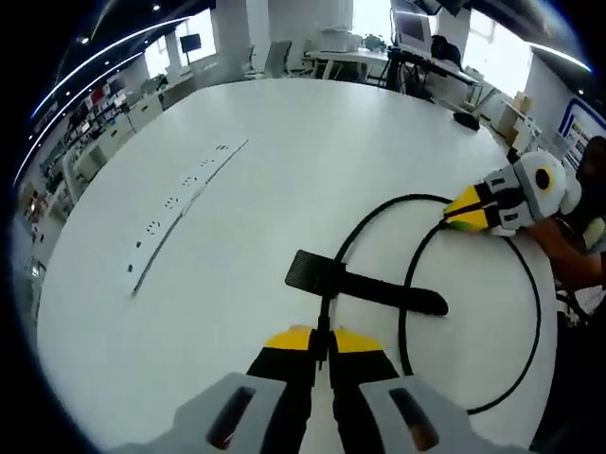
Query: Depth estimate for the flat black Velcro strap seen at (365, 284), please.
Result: Around 16.2 cm.
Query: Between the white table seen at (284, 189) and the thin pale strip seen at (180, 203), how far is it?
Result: Around 14.1 cm.
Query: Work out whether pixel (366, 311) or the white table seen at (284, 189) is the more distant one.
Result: The white table seen at (284, 189).
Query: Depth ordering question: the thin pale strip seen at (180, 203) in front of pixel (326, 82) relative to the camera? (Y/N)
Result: Y.
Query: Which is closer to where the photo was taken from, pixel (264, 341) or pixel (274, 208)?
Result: Pixel (264, 341).
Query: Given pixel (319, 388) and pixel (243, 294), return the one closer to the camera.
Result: Pixel (319, 388).
